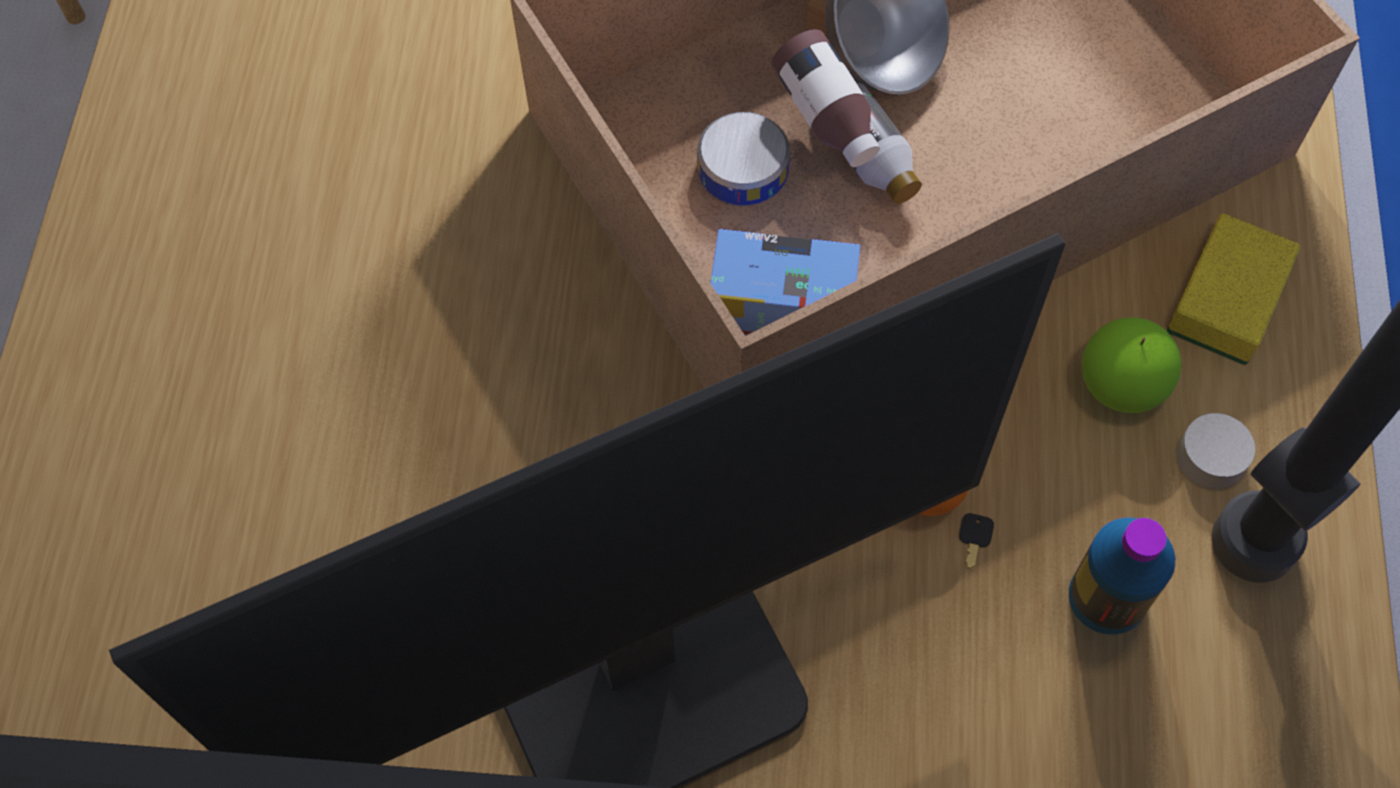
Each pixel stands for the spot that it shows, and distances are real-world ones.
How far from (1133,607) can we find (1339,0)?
4.841ft

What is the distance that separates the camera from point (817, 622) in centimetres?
133.2

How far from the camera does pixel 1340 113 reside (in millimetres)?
2305

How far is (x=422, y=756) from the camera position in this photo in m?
1.286

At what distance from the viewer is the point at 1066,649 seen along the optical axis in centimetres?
132.0

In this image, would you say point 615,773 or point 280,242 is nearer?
point 615,773

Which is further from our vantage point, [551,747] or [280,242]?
[280,242]

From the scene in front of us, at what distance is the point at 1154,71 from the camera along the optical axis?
157.3 cm

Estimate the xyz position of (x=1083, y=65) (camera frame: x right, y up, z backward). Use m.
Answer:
(0.368, 0.315, -1.577)

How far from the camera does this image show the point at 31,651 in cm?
132.7

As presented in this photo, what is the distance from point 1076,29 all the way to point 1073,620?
60.3 cm

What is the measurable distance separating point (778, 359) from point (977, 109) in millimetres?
728

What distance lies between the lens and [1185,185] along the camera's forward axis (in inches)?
57.13

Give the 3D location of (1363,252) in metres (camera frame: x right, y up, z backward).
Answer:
(0.890, 0.190, -2.203)

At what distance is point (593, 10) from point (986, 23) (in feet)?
1.297

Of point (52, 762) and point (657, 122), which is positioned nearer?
point (52, 762)

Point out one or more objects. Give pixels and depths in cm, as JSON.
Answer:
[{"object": "bottle", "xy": [1121, 575], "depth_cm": 123.8}, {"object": "box", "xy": [777, 274], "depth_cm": 139.1}]

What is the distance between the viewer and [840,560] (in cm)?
135.6
